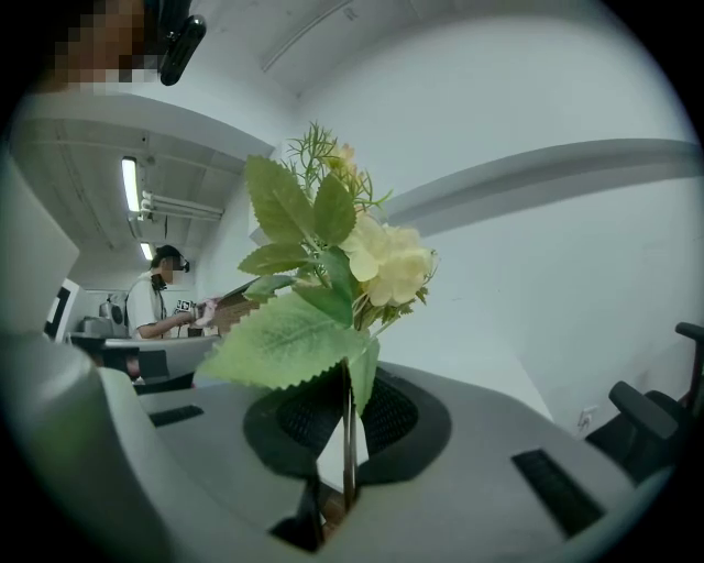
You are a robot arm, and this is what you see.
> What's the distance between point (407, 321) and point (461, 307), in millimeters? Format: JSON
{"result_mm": 253}
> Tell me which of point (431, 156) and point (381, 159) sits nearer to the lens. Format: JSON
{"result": "point (431, 156)"}
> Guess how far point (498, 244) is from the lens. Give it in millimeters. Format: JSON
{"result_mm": 561}
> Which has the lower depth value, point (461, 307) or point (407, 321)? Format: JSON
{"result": "point (461, 307)"}
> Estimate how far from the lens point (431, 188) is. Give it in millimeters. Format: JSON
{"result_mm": 612}
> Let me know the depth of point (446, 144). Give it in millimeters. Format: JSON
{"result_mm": 528}
